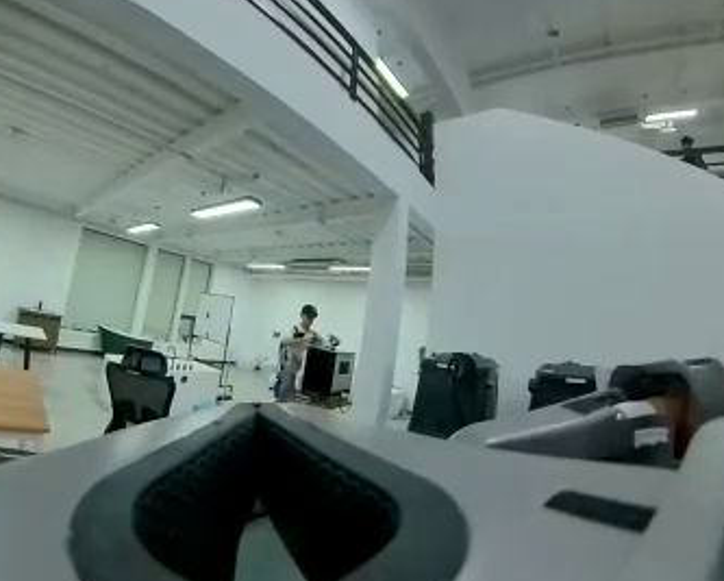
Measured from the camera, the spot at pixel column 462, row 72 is 5.64 metres away.
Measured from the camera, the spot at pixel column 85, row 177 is 3.20 metres away.
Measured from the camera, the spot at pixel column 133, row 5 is 0.85 metres away.
